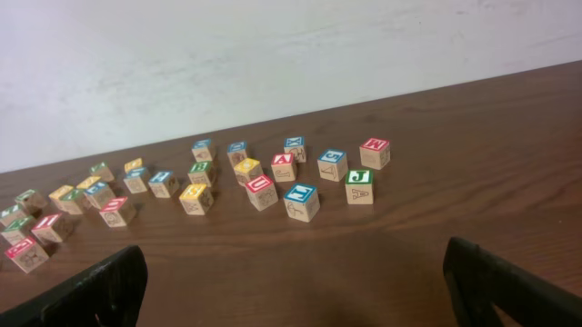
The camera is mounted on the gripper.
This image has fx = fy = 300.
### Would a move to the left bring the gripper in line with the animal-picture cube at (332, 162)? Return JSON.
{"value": false}

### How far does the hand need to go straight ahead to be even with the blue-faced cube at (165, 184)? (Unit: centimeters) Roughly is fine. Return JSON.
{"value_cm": 32}

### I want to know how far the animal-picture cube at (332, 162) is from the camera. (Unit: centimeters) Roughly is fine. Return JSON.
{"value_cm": 39}

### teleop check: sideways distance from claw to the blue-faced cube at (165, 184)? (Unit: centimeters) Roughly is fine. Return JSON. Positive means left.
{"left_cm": 19}

